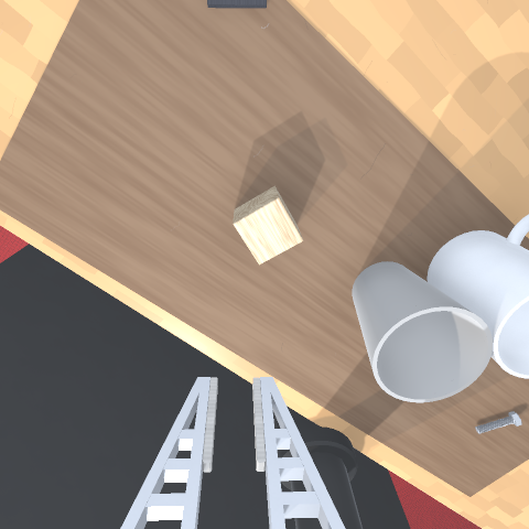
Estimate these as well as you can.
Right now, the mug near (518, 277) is 22.0 cm from the gripper tips.
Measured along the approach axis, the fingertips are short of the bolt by 18.4 cm.
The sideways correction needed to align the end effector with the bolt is 28.1 cm right.
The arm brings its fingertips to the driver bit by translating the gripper 0.2 cm right, 14.4 cm up and 19.0 cm forward.
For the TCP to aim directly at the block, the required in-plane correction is 2.2 cm right and 0.4 cm up.
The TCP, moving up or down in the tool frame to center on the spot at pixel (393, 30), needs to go 13.1 cm up.
